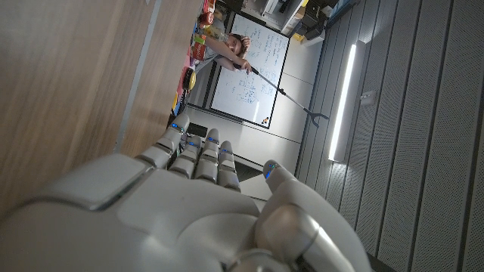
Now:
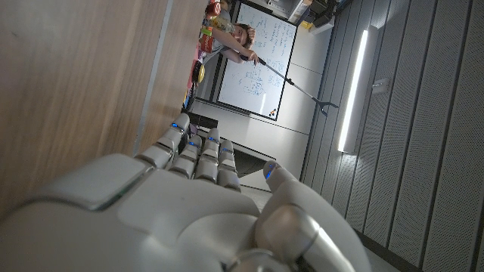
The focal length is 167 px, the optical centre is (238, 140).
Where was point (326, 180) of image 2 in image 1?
[317, 188]
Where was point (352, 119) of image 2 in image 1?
[341, 129]
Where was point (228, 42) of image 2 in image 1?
[222, 51]
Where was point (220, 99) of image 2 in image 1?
[213, 106]
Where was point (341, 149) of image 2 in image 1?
[331, 158]
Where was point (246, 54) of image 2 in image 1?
[239, 63]
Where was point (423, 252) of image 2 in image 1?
[410, 262]
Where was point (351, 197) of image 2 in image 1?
[341, 206]
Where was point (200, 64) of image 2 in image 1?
[192, 71]
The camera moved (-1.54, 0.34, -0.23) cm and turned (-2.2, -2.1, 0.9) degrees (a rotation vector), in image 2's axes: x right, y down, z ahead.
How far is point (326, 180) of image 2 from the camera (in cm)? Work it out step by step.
In image 1: (317, 188)
Lens distortion: small
Without the rotation = (317, 188) rotated by (2.2, 2.1, -0.9) degrees = (324, 181)
Shift in x = 324 − 326 = -2 px, too small to triangulate
Depth ≈ 197.8 cm
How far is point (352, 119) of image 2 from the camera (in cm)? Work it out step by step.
In image 1: (341, 129)
Lens distortion: small
Without the rotation = (341, 129) rotated by (2.2, 2.1, -0.9) degrees = (350, 120)
Shift in x = 350 − 352 = -2 px, too small to triangulate
Depth ≈ 168.3 cm
